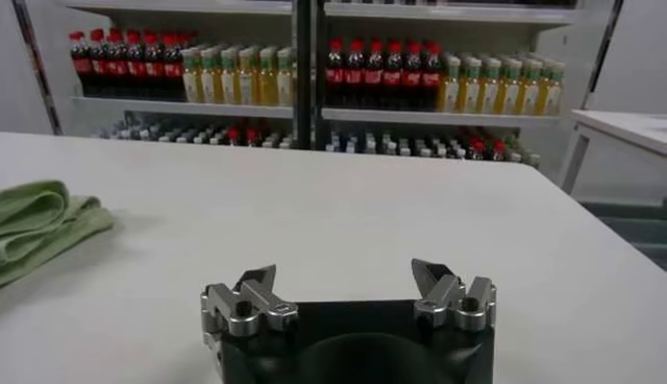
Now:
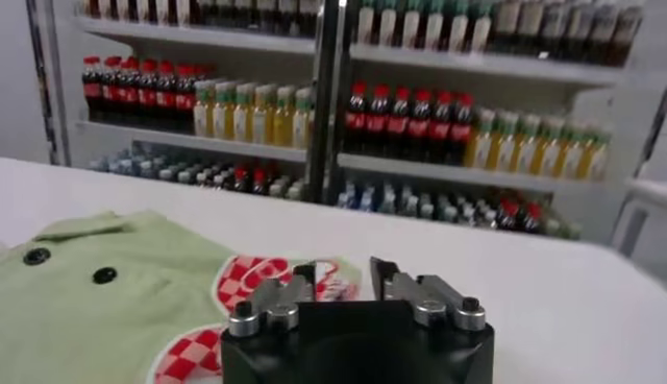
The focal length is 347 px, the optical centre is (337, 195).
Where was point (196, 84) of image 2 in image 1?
[182, 51]
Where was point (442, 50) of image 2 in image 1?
[410, 2]
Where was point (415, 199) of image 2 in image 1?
[394, 144]
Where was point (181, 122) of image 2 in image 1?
[173, 90]
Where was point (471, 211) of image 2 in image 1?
[444, 150]
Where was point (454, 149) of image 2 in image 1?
[427, 95]
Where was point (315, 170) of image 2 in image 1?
[302, 125]
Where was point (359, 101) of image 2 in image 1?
[336, 57]
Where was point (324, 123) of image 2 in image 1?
[306, 80]
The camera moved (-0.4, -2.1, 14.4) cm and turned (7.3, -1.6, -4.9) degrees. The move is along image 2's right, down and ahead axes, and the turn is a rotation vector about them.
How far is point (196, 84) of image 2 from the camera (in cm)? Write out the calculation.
Match in image 1: (182, 51)
Lens distortion: small
With the camera's turn undone = (182, 51) rotated by (-7.3, 1.6, 4.9) degrees = (210, 90)
Parallax in x = 210 − 196 = 14 px
Pixels from centre = 210 − 337 = -127 px
Depth = (focal length × move right − pixels from centre × move ahead) / parallax = (347 × (-0.4) − (-127) × 14.4) / 14 = (-138.8 − (-1828.8)) / 14 = 1690 / 14 = 120.7 cm
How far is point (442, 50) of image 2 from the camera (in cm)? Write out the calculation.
Match in image 1: (410, 2)
Lens distortion: small
With the camera's turn undone = (410, 2) rotated by (-7.3, 1.6, 4.9) degrees = (429, 62)
Parallax in x = 429 − 442 = -13 px
Pixels from centre = 429 − 337 = 92 px
Depth = (focal length × move right − pixels from centre × move ahead) / parallax = (347 × (-0.4) − 92 × 14.4) / (-13) = (-138.8 − 1324.8) / (-13) = -1463.6 / (-13) = 112.6 cm
